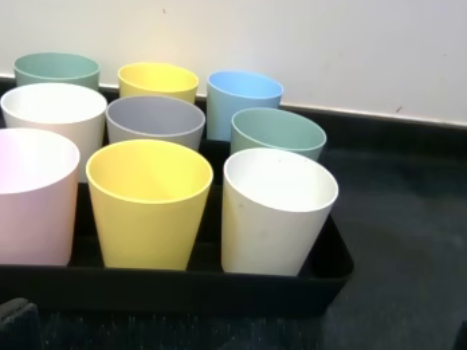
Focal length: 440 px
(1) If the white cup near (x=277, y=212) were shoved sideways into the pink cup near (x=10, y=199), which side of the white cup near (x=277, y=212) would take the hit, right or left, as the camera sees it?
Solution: left
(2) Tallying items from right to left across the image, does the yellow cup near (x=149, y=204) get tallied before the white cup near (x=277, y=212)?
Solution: no
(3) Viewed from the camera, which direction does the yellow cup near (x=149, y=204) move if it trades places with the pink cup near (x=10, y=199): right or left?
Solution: left
